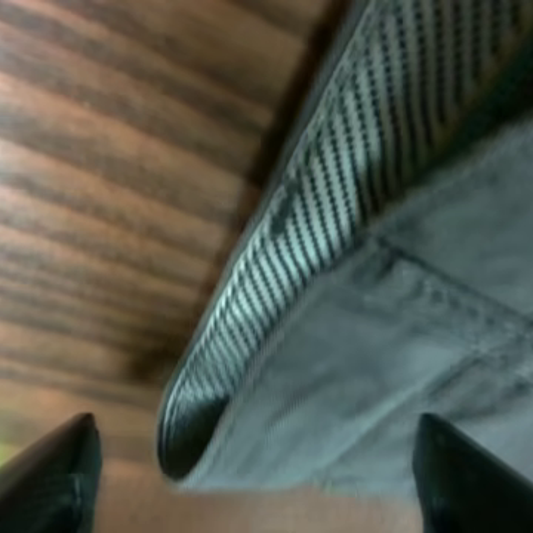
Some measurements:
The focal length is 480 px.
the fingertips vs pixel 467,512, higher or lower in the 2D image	Higher.
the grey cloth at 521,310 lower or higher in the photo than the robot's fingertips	Higher.
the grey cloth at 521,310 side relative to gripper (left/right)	Right.
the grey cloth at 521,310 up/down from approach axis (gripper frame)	23 mm up.
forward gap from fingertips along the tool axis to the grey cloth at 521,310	11 mm.
